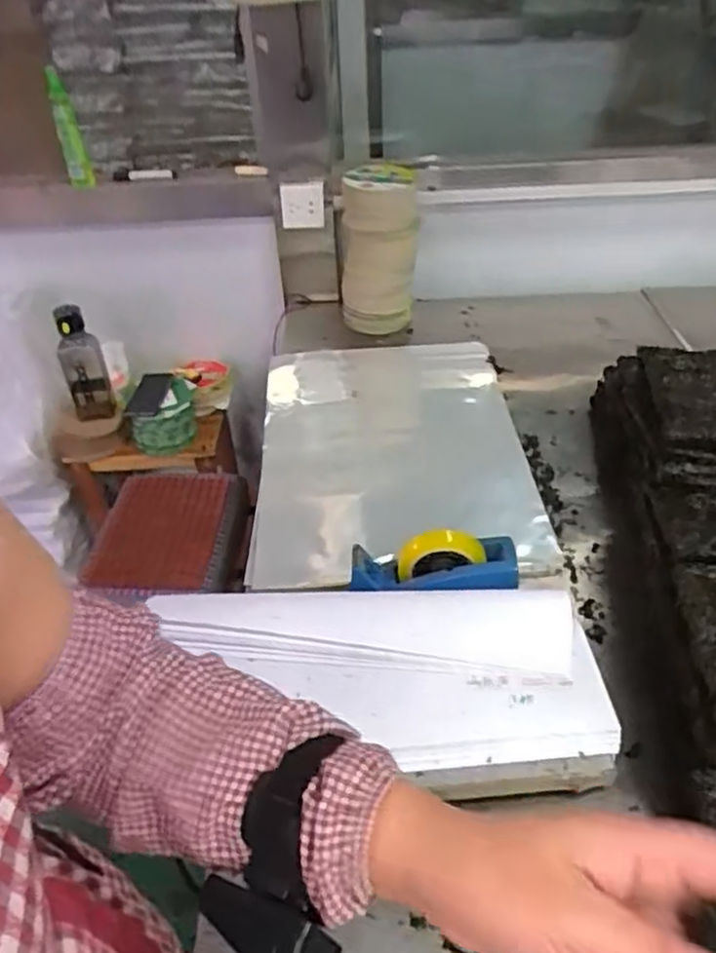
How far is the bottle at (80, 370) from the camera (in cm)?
150.3
